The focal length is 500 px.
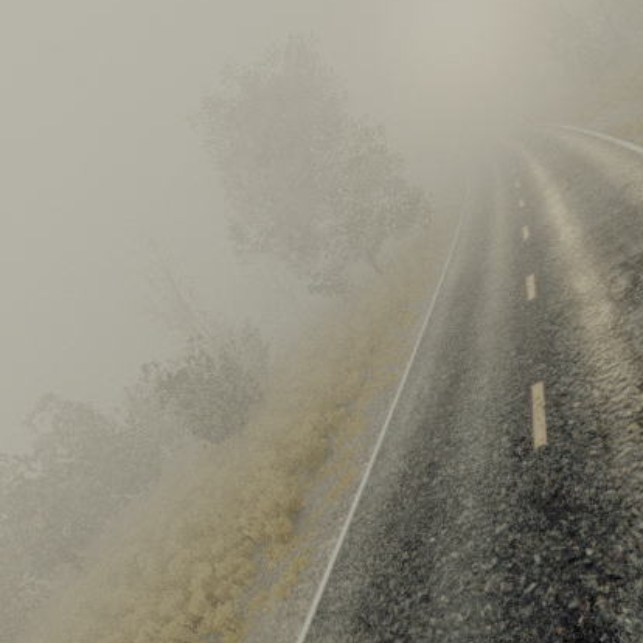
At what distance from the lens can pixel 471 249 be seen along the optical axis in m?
19.0

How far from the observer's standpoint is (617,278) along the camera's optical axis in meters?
7.93

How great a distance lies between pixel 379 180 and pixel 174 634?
24479mm

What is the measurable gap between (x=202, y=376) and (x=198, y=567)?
12.6 m

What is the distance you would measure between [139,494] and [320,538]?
24.5 meters

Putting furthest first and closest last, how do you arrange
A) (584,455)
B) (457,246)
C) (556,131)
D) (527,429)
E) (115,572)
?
(556,131)
(457,246)
(115,572)
(527,429)
(584,455)

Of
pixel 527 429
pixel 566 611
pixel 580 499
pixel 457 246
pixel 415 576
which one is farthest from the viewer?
pixel 457 246

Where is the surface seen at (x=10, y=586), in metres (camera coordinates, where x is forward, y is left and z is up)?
(19.47, 11.89, -10.27)

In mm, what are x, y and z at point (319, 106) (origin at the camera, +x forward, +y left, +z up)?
(29958, -50, 12050)

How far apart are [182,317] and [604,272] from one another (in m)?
25.8

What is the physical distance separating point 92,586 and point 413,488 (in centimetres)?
1532

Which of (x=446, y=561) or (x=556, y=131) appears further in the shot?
(x=556, y=131)

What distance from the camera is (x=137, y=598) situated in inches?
521

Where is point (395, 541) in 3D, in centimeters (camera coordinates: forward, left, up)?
(630, -99, -295)

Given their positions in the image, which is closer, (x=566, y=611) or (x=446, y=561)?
(x=566, y=611)

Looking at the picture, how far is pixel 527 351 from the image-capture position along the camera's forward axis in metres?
8.04

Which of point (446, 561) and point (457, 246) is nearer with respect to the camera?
point (446, 561)

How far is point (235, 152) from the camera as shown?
2797 centimetres

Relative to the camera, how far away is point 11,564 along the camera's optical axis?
20.0 metres

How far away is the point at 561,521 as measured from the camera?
4.43 m

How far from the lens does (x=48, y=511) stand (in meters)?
22.2

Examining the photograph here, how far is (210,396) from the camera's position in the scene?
2230 centimetres
